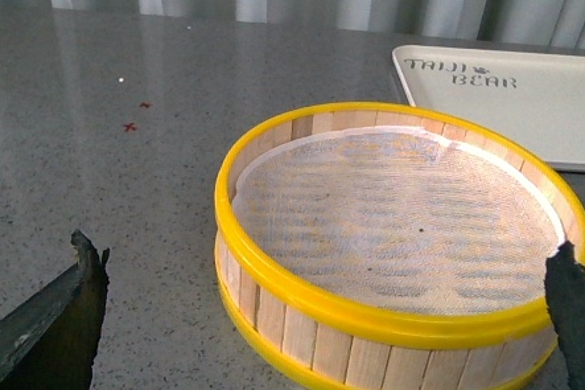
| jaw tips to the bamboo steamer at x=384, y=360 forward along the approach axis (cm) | 8.8 |
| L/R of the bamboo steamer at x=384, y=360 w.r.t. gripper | right |
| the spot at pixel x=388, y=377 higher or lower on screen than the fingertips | lower |
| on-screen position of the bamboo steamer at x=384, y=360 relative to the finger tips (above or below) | below |
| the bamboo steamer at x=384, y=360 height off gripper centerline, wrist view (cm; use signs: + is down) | 13.2 |
